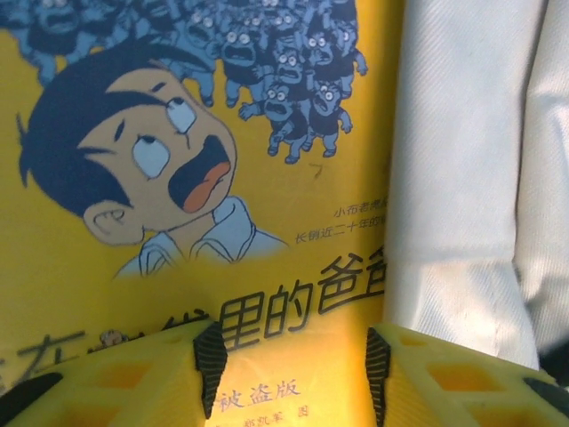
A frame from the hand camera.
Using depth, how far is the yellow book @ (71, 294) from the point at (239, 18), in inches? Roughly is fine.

That's roughly 3 in.

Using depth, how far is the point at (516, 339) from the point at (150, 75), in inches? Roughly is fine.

That's roughly 5 in.

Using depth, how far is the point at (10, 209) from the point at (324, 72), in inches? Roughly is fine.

That's roughly 3 in.

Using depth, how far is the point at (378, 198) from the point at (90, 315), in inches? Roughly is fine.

That's roughly 3 in.

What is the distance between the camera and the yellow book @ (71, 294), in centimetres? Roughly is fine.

I'd estimate 8 cm.

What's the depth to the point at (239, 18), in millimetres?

It's roughly 79 mm from the lens.

